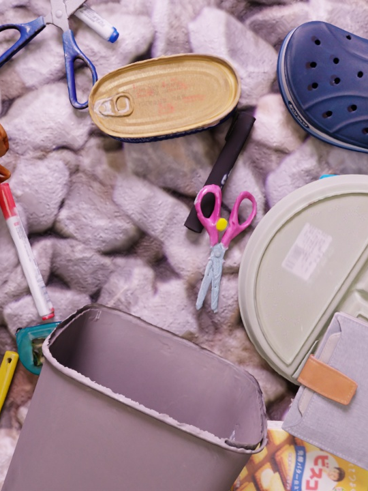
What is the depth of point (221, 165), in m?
0.628
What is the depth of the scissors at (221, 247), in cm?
64.1
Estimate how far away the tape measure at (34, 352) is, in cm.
63.8
